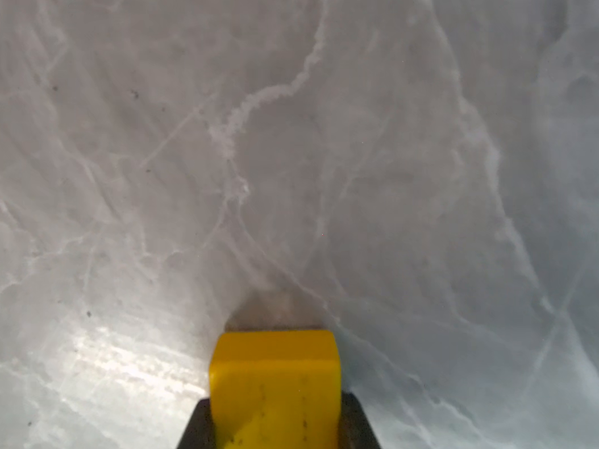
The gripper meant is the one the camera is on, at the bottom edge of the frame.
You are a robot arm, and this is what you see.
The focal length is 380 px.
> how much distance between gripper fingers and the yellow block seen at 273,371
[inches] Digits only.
0.8
